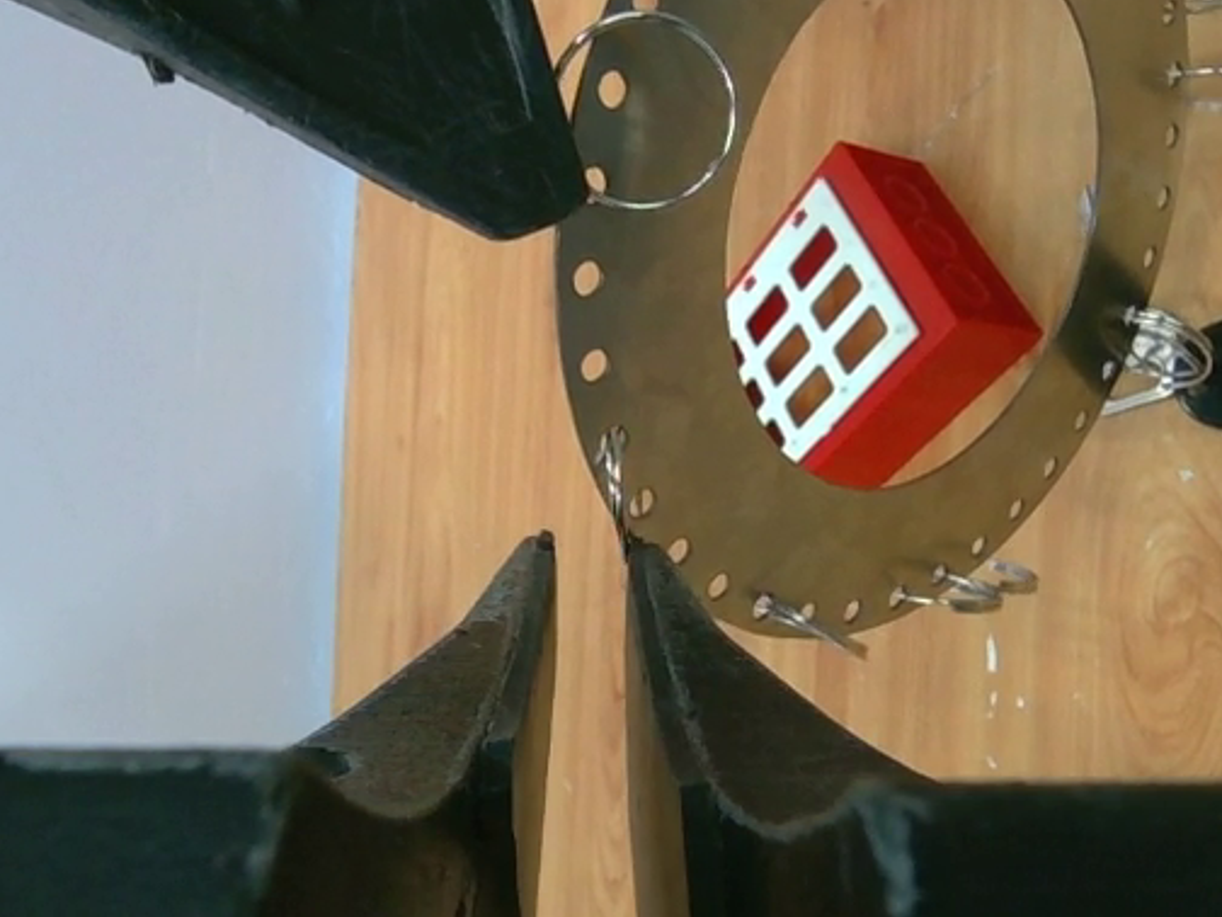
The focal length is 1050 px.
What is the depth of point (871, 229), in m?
0.256
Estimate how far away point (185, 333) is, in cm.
64.1
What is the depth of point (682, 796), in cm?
7.0
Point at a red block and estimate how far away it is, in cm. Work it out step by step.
Location: (878, 319)
Edge pixels: (777, 225), (953, 416)
Size in pixels = √((953 − 777)² + (416 − 225)²) = 260 px
Real size ≈ 6.7 cm
Depth = focal length × real size / size in pixels = 1050 × 6.7 / 260 = 27.1 cm
